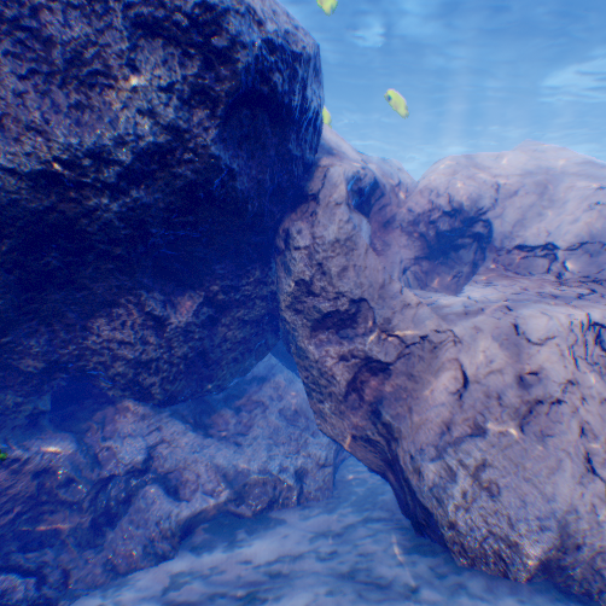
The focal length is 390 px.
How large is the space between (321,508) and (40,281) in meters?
4.78

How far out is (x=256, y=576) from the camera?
4022 millimetres

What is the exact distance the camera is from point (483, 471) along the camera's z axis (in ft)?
13.2

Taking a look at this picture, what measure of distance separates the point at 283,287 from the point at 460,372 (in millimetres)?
2459

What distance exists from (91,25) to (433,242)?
5721 millimetres

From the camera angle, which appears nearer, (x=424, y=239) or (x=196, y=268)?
(x=196, y=268)

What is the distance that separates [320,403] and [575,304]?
337 cm

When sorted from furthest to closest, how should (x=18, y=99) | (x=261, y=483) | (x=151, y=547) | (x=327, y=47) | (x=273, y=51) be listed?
(x=327, y=47) > (x=261, y=483) > (x=151, y=547) > (x=273, y=51) > (x=18, y=99)

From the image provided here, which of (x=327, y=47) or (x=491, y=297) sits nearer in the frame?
(x=491, y=297)

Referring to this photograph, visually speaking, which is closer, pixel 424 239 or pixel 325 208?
pixel 325 208

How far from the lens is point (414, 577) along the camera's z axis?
3.60m

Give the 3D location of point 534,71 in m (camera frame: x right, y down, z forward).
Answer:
(9.95, -9.99, 17.11)

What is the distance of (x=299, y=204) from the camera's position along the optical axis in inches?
211

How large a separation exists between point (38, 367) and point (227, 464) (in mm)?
3114

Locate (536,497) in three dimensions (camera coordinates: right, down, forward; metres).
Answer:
(2.29, 1.92, 3.88)

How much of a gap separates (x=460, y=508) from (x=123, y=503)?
455cm

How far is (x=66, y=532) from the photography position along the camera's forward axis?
520 cm

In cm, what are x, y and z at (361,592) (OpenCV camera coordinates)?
(51, 257, 345)

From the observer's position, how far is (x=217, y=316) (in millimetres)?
5567

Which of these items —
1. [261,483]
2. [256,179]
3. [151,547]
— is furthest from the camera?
[261,483]

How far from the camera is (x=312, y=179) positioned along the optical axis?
5302mm

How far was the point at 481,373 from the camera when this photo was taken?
14.6 feet

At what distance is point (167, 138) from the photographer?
3472 millimetres
